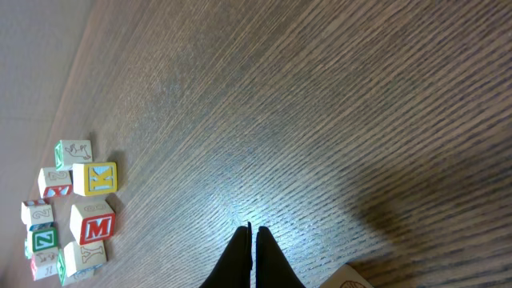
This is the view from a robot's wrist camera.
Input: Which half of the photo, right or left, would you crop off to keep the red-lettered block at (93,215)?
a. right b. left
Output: a. right
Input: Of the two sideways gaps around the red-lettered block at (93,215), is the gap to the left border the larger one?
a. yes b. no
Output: b. no
